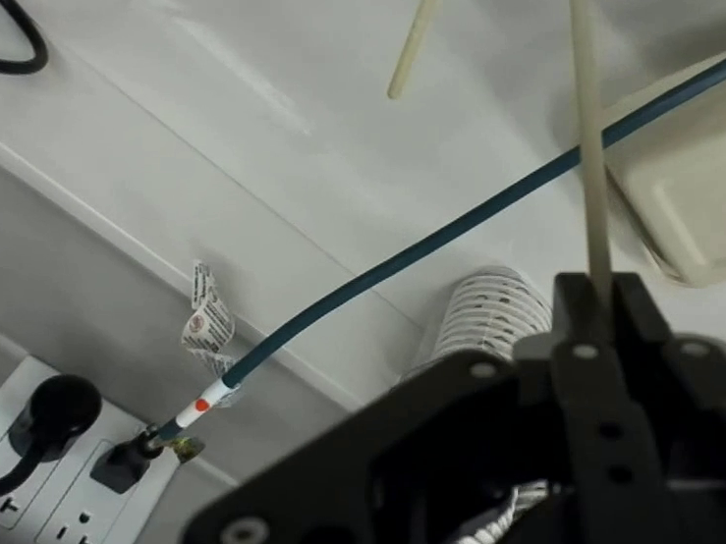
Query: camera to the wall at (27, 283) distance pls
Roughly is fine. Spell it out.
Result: Fifty centimetres
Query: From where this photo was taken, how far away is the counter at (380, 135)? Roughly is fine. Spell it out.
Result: Fifty-three centimetres
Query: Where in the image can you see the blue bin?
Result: No blue bin in view
